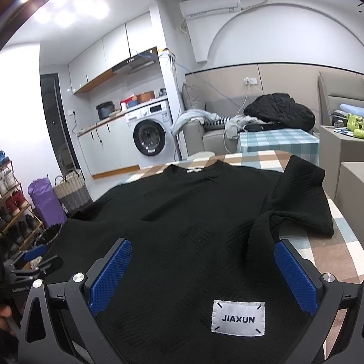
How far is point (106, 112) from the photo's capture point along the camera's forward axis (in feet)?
9.564

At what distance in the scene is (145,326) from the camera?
0.140 meters

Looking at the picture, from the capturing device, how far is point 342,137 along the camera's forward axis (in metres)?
0.511

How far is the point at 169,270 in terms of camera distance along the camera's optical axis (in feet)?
0.696

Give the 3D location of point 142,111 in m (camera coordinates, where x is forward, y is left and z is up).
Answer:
(2.494, 0.634, 1.098)

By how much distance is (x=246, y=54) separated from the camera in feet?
7.164

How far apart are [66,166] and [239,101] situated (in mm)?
3694

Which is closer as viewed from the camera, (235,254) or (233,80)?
(235,254)

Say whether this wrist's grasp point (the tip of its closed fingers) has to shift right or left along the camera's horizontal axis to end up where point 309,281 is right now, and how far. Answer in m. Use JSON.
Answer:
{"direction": "right", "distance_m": 0.043}

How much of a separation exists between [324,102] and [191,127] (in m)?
2.403

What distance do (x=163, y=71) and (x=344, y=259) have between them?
259.2 cm

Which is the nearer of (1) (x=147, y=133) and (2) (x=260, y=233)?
(2) (x=260, y=233)

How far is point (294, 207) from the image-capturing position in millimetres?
261

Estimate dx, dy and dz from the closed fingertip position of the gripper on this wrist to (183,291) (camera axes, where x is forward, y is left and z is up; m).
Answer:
(0.054, 0.019, -0.087)

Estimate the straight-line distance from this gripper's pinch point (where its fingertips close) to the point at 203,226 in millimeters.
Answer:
145

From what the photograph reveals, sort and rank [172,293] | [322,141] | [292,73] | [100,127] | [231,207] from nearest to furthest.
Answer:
[172,293] → [231,207] → [322,141] → [292,73] → [100,127]

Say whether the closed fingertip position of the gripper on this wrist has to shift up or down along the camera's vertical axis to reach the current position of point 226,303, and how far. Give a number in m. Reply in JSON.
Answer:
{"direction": "down", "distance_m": 0.087}

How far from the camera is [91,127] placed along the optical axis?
9.828 feet

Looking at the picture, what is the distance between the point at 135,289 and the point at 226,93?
2.944m

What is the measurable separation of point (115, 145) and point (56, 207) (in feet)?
5.653

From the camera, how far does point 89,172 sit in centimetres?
342.1

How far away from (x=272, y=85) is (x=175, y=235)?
9.955 ft

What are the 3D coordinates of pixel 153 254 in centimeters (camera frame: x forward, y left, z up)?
(24.2, 4.6, -10.9)

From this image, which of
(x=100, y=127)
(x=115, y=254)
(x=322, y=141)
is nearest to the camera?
(x=115, y=254)

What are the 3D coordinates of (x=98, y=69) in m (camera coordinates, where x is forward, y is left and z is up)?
(2.683, 1.786, 2.306)

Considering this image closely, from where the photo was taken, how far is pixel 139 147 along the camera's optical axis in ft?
8.460

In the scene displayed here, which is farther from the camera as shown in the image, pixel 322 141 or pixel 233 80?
pixel 233 80
